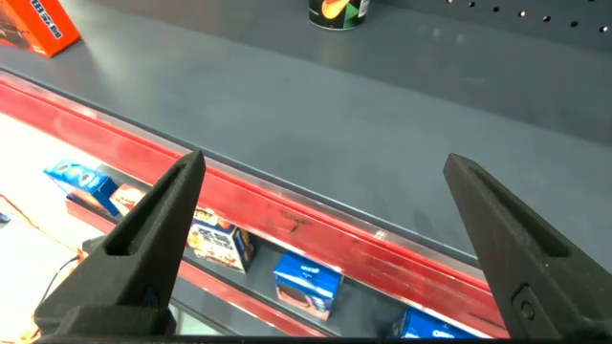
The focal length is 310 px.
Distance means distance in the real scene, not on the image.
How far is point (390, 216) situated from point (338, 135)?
79mm

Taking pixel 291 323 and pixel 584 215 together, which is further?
pixel 291 323

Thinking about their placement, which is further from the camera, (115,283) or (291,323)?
(291,323)

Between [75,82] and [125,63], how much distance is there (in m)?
0.045

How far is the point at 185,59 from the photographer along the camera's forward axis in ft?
0.973

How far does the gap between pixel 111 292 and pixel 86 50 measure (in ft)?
1.063

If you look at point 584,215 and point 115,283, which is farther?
point 584,215

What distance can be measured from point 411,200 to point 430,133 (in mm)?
73

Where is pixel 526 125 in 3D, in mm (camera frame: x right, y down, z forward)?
(200, -41, 277)

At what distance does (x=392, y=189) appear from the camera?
230 millimetres

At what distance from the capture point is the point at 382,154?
0.248 m

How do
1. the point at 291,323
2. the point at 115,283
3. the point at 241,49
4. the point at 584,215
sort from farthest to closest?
the point at 291,323
the point at 241,49
the point at 584,215
the point at 115,283

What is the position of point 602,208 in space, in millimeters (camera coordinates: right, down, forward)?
(220, 28, 227)

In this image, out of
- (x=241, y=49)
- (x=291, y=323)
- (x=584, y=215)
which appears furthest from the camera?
(x=291, y=323)

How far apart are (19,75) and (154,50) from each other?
0.373ft

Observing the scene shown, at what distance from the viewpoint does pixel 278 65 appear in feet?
0.985

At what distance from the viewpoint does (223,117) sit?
25.5 cm

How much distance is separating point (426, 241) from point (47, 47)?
0.364 metres

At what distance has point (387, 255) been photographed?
0.203m

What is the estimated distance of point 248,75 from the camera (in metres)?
0.288

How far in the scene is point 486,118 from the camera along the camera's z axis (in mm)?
281

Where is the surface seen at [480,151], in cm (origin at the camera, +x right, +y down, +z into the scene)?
(14.6, -1.7, 25.7)

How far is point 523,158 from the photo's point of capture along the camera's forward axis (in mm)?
255
